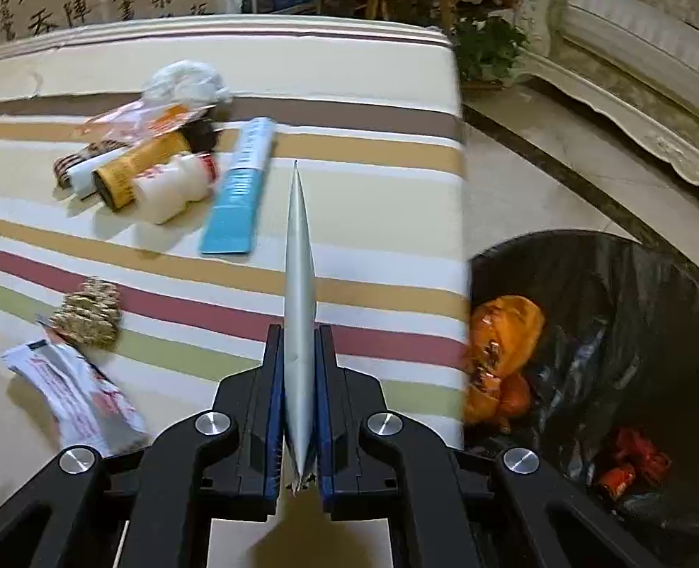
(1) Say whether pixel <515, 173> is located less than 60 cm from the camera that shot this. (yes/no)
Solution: No.
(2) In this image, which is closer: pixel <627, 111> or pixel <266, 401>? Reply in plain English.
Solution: Out of pixel <627, 111> and pixel <266, 401>, closest to the camera is pixel <266, 401>.
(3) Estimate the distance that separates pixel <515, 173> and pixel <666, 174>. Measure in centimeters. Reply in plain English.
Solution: distance from pixel <515, 173> to pixel <666, 174> is roughly 64.9 cm
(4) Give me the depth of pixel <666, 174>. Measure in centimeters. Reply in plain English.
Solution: From the lens, pixel <666, 174> is about 121.4 cm away.
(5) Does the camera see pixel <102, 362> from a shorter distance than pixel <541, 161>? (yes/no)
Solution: Yes.
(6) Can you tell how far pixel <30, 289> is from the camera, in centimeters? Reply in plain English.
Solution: The camera's distance to pixel <30, 289> comes out to 16.4 cm.
